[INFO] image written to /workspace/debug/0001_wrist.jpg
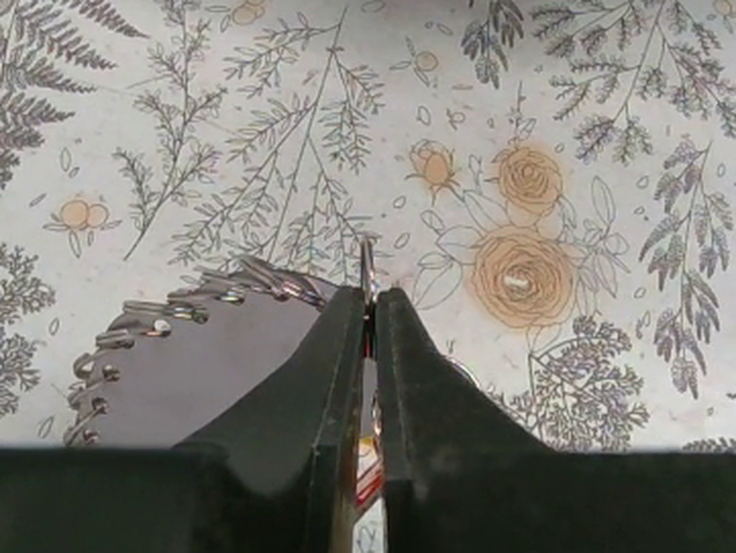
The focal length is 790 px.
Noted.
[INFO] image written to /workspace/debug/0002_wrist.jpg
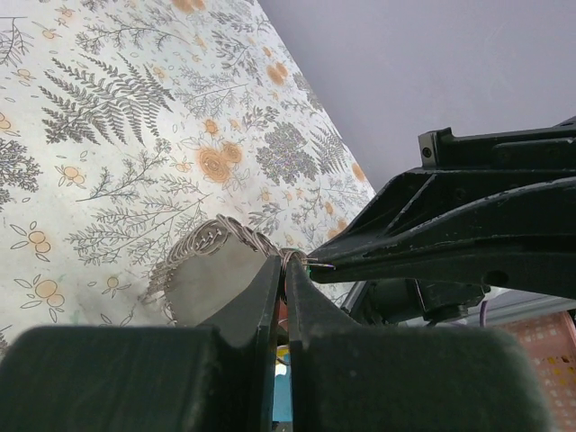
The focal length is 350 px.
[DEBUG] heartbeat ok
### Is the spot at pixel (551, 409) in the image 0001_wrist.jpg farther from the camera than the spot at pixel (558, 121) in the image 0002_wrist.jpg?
no

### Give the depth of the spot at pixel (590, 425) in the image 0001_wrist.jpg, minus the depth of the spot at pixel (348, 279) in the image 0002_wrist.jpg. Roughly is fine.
12 cm

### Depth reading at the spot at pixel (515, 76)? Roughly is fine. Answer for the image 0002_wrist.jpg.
roughly 59 cm

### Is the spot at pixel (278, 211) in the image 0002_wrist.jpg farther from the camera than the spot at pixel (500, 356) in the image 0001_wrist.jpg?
yes

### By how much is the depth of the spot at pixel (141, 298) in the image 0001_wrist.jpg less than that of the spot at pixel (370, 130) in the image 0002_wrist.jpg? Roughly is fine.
45 cm

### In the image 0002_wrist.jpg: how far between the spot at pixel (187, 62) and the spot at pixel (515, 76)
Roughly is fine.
roughly 54 cm

